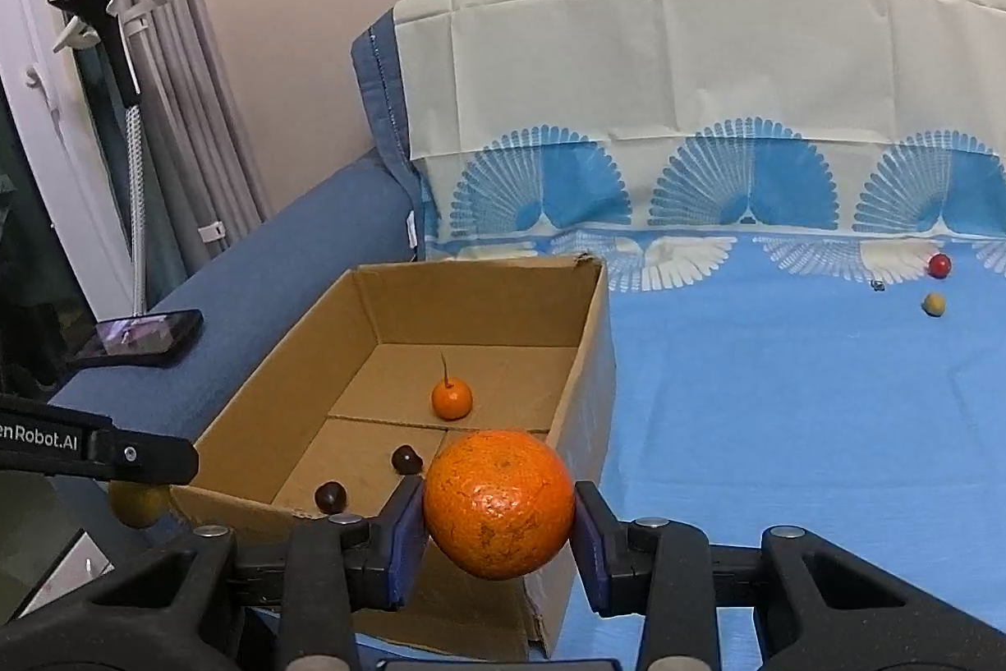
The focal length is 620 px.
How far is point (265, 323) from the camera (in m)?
0.606
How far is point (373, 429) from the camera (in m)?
0.587
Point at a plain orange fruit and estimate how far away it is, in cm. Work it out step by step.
Pixel: (498, 494)
Edge pixels: (424, 505), (573, 505)
Apparent span = 573 - 424 = 149 px
Actual span: about 3.2 cm
Distance from the camera = focal length * actual span / apparent span = 620 * 3.2 / 149 = 13.3 cm
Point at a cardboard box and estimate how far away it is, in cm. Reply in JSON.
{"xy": [339, 393], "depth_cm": 63.7}
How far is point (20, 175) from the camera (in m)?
1.344
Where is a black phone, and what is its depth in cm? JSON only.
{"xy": [147, 337], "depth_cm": 52.3}
